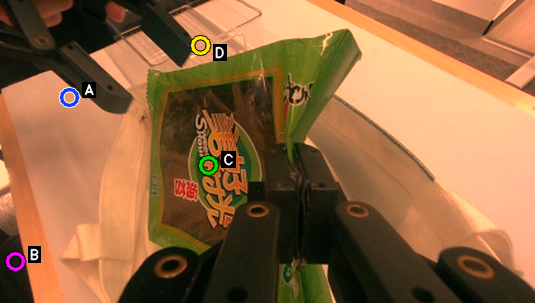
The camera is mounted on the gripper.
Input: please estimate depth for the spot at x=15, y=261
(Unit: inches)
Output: 14.2 inches.
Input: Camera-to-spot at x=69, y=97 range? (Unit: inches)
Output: 15.5 inches.
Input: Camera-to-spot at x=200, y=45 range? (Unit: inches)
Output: 17.4 inches.
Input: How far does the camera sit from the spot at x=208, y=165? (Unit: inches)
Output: 5.6 inches.
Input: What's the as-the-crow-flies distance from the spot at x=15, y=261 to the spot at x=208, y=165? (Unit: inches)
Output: 15.7 inches.
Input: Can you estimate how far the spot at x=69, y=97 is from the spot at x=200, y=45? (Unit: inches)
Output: 8.1 inches.
